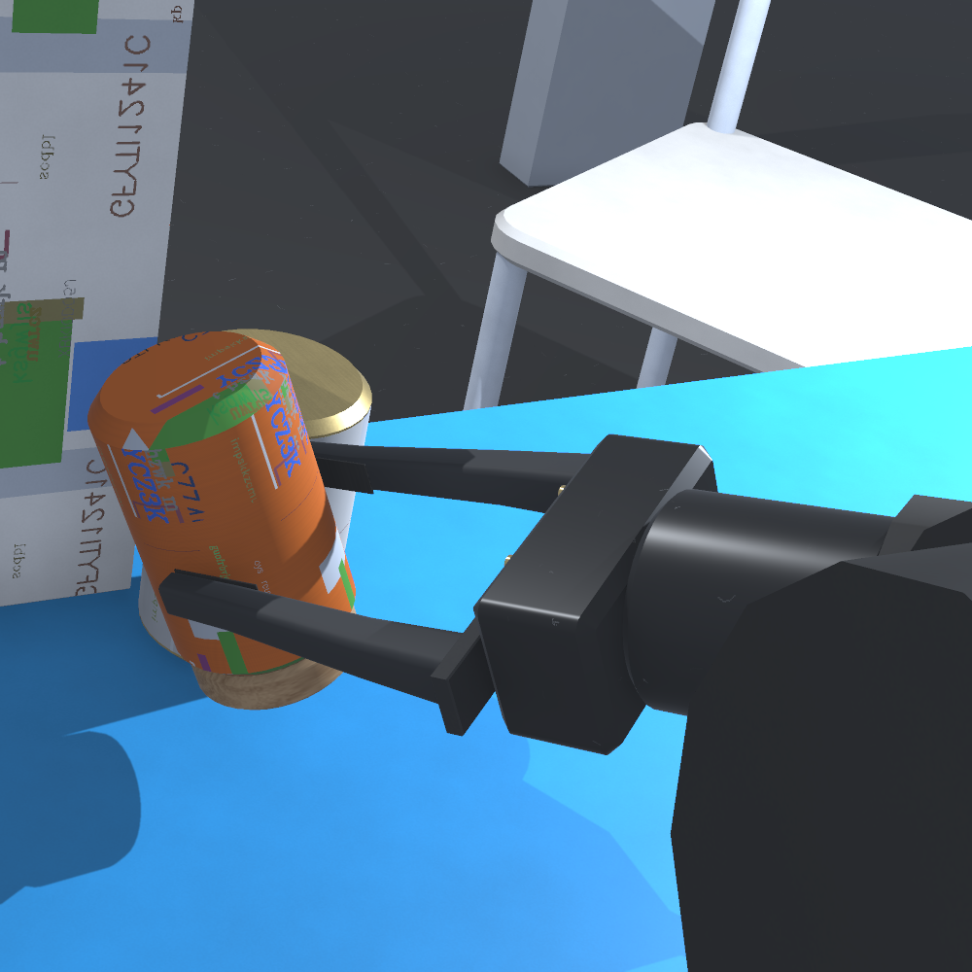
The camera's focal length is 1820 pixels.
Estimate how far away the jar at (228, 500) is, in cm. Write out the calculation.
Real size: about 12.5 cm
Edges: (166, 341), (306, 697)
Size in the image = sqrt((306 - 166)^2 + (697 - 341)^2) = 383 px
Depth = focal length * real size / size in the image = 1820 * 12.5 / 383 = 59.4 cm
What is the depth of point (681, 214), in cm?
156.3
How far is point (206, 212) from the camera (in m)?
2.487
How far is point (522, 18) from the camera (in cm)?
351.2
